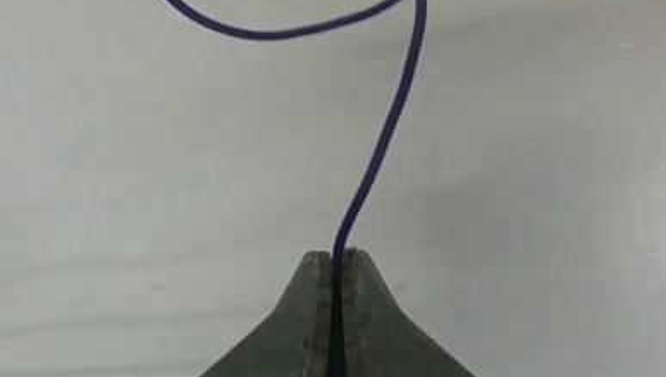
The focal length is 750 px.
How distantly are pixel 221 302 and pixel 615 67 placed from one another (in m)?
0.145

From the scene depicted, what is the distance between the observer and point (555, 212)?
217mm

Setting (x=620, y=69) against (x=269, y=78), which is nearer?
(x=620, y=69)

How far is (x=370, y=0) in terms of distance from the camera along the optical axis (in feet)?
0.762

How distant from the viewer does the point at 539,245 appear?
8.60 inches

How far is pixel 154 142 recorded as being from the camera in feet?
0.849

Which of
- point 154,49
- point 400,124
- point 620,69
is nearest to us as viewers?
point 620,69

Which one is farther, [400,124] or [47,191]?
[47,191]

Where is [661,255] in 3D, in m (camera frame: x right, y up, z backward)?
(0.093, -0.019, -0.208)

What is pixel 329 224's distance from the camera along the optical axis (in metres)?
0.239

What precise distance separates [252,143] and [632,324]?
0.425 ft

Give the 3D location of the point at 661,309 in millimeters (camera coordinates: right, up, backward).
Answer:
(93, -34, -208)

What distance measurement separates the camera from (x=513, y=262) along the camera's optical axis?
0.725 ft

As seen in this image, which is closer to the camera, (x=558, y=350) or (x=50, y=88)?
(x=558, y=350)

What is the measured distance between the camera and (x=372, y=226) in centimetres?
23.4

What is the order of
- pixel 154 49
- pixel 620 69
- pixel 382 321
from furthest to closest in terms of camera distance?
pixel 154 49 > pixel 620 69 > pixel 382 321

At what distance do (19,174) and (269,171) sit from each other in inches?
3.98

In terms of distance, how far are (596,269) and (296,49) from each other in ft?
0.376

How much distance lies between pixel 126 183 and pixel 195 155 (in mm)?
29

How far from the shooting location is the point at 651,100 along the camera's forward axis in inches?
8.16

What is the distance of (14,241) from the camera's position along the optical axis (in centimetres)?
27.9

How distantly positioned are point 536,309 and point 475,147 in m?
0.051

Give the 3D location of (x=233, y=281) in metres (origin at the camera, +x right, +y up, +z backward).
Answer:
(-0.033, -0.031, -0.251)
